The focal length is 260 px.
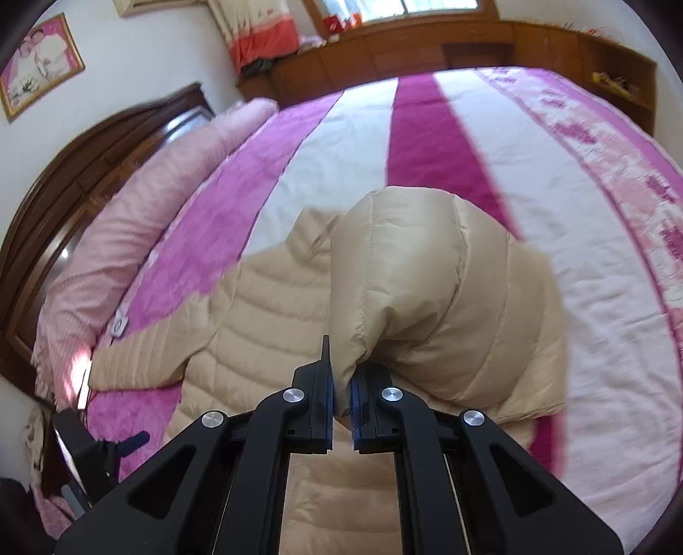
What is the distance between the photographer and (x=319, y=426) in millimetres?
67

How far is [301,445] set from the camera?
0.211 feet

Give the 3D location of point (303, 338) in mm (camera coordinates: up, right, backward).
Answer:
(-70, -42, -308)

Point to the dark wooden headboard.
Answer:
(86, 179)

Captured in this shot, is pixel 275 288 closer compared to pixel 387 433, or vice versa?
pixel 387 433

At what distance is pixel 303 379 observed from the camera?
87 millimetres

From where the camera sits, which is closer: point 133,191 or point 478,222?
point 478,222

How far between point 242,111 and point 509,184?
4.410ft

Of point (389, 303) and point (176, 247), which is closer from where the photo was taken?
point (389, 303)

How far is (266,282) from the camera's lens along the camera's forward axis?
15.01 inches

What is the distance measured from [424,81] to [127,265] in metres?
1.354

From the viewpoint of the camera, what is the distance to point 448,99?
647mm

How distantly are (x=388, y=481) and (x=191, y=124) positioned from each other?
1910 millimetres

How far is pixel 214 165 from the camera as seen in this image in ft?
3.134

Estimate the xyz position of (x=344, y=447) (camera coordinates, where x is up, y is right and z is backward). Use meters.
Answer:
(-0.152, 0.005, -0.204)

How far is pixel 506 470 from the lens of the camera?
0.149ft

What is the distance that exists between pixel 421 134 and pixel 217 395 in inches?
25.33

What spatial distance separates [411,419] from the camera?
6.4 cm
